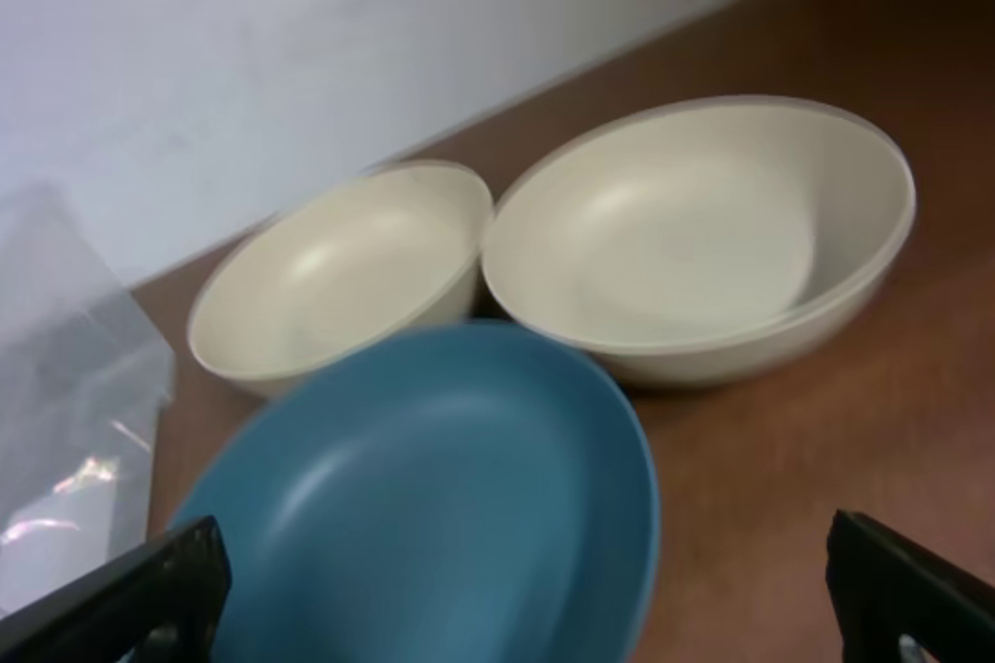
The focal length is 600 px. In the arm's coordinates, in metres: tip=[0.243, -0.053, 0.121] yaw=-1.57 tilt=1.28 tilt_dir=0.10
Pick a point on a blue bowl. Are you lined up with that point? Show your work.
Blue bowl: pixel (430, 496)
Spot straight below the gripper: below the image
Error right in the image ≈ -0.080 m
Error up in the image ≈ 0.102 m
Image right, in the arm's axes = (cos(yaw), sin(yaw)) = (cos(-1.57), sin(-1.57)) = (0.001, -1.000)
Image up, in the arm's axes = (-sin(yaw), cos(yaw)) = (1.000, 0.001)
Move = error right × image right + error up × image up = -0.080 × (0.001, -1.000) + 0.102 × (1.000, 0.001) = (0.102, 0.080) m
Target = tip + move = (0.243, -0.053) + (0.102, 0.080) = (0.345, 0.027) m
Length of the move = √(0.102² + 0.080²) = 0.130 m
Lined up (within 0.02 m)? 0.130 ≥ 0.02, so no
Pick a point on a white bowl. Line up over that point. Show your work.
White bowl: pixel (695, 238)
Spot straight below the gripper: below the image
Error right in the image ≈ 0.068 m
Error up in the image ≈ 0.248 m
Image right, in the arm's axes = (cos(yaw), sin(yaw)) = (cos(-1.57), sin(-1.57)) = (0.001, -1.000)
Image up, in the arm's axes = (-sin(yaw), cos(yaw)) = (1.000, 0.001)
Move = error right × image right + error up × image up = 0.068 × (0.001, -1.000) + 0.248 × (1.000, 0.001) = (0.248, -0.068) m
Target = tip + move = (0.243, -0.053) + (0.248, -0.068) = (0.491, -0.121) m
Length of the move = √(0.248² + (-0.068)²) = 0.257 m
Lined up before moving (within 0.02 m)? 0.257 ≥ 0.02, so no
